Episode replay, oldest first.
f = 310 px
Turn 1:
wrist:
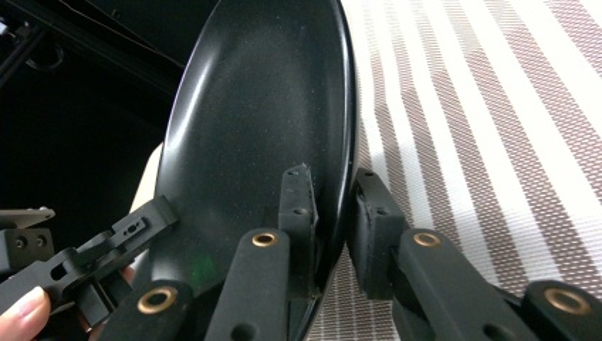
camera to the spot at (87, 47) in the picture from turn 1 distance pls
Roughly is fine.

The spot at (87, 47) in the picture from turn 1 sits about 1421 mm away.

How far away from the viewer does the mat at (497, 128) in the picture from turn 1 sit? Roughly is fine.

About 169 mm from the camera.

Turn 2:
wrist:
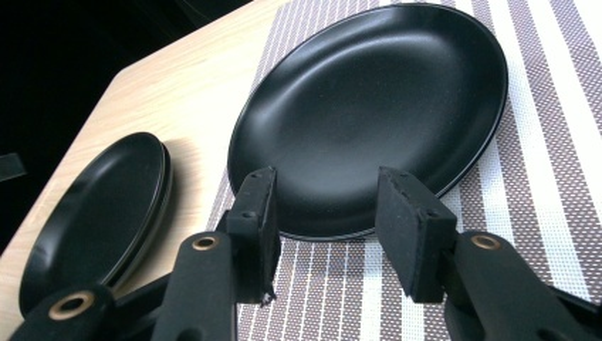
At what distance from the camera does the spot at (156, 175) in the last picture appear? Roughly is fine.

337 mm or so.

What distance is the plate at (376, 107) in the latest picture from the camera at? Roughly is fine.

It's about 246 mm away.

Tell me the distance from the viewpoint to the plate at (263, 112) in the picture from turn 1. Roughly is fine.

Depth: 185 mm.

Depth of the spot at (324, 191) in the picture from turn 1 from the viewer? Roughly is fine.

That's 101 mm.

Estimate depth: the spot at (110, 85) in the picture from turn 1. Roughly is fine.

I'd estimate 1549 mm.

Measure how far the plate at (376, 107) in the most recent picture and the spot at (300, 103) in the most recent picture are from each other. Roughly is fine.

Just about 78 mm.

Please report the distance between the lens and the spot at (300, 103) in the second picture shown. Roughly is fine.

The camera is 293 mm from the spot at (300, 103) in the second picture shown.

